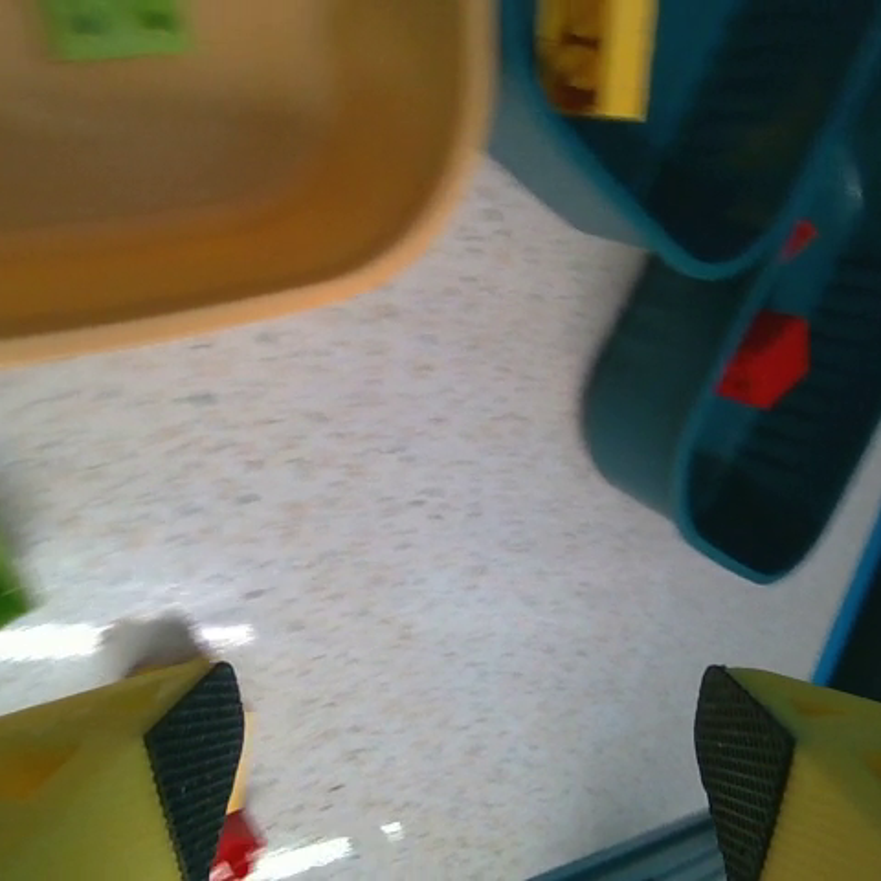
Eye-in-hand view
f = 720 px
To be in line with the yellow-orange container at <147, 239>, the fingertips should slide 87 mm to the left.
In the gripper's forward direction, the gap from the tips to the yellow-orange container at <147, 239> measures 125 mm.
Going by the hand-eye camera, the hand must shift toward the yellow-orange container at <147, 239> up.
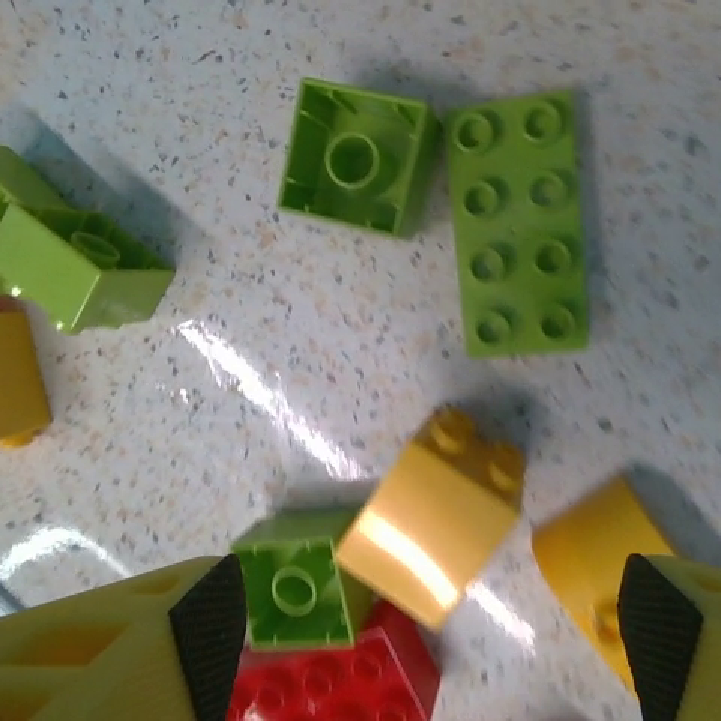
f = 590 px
In the gripper's forward direction, the gap from the tips to the tilted yellow plastic brick measures 40 mm.
